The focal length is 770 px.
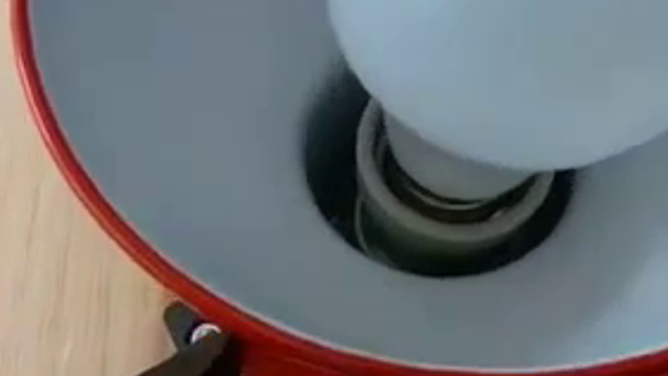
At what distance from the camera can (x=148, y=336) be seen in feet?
0.761

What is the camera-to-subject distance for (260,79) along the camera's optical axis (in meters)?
0.143

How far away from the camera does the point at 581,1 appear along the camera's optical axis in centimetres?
8.8

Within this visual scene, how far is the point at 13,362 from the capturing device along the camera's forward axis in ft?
0.777

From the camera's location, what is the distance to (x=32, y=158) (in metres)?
0.265

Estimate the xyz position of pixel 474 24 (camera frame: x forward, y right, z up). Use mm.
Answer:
(91, 17, 19)

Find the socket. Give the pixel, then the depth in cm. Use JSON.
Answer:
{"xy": [443, 205], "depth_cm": 13.5}

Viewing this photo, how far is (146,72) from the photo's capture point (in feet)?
0.409

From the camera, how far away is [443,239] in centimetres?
14.0

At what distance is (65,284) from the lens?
0.244 m

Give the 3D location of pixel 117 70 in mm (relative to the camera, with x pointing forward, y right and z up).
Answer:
(119, -32, 17)
